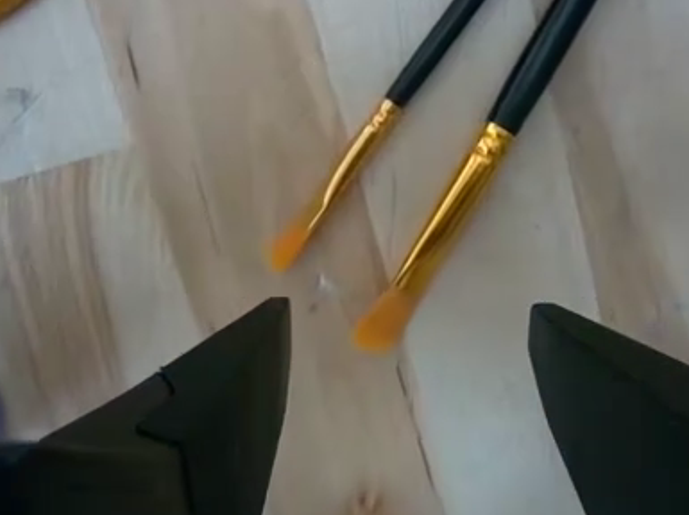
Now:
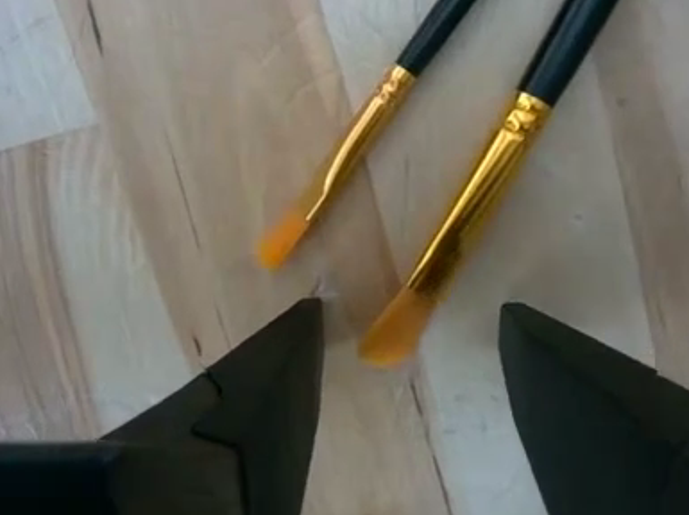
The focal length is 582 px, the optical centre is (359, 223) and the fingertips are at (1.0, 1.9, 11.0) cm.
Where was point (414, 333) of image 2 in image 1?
[400, 325]
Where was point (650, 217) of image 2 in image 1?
[600, 227]
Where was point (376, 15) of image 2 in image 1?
[369, 55]
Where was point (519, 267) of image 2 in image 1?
[491, 270]
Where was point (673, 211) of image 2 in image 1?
[620, 223]
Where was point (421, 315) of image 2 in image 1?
[406, 310]
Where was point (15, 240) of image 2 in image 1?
[60, 243]
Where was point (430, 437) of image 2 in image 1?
[414, 415]
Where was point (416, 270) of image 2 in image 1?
[400, 273]
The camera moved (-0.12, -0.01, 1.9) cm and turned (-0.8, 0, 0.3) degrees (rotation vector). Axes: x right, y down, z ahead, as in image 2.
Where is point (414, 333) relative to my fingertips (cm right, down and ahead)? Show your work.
In image 1: (400, 325)
Lens distortion: small
Corrected for the turn = (400, 325) rotated by (0.8, 0, -0.3) degrees = (400, 316)
Disparity in y = 316 - 333 = -17 px
Pixels from centre = 316 - 223 = 93 px
Depth = (focal length * move down - pixels from centre * move ahead) / disparity = (582 * (-0.01) - 93 * 1.9) / (-17) = (-5.82 - 176.7) / (-17) = -182.52 / (-17) = 10.7 cm
Right of the camera = (x - centre x) * depth / focal length = (414 - 359) * 10.7 / 582 = 1.0 cm
Down from the camera = (y - centre y) * depth / focal length = (333 - 223) * 10.7 / 582 = 2.0 cm
Offset = (right, down, depth) - fingertips = (1.0, 2.0, 10.7) - (1.0, 1.9, 11.0) = (0.0, 0.1, -0.3) cm
Between the fingers? yes
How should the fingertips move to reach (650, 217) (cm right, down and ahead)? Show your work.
In image 1: (600, 227)
Lens distortion: small
Corrected for the turn = (600, 227) rotated by (0.8, 0, -0.3) degrees = (600, 218)
Disparity in x = 600 - 650 = -50 px
Pixels from centre = 600 - 359 = 241 px
Depth = (focal length * move right - pixels from centre * move ahead) / disparity = (582 * (-0.12) - 241 * 1.9) / (-50) = (-69.84 - 457.9) / (-50) = -527.74 / (-50) = 10.6 cm
Right of the camera = (x - centre x) * depth / focal length = (650 - 359) * 10.6 / 582 = 5.3 cm
Down from the camera = (y - centre y) * depth / focal length = (217 - 223) * 10.6 / 582 = -0.1 cm
Offset = (right, down, depth) - fingertips = (5.3, -0.1, 10.6) - (1.0, 1.9, 11.0) = (4.3, -2.0, -0.4) cm
Between the fingers? no
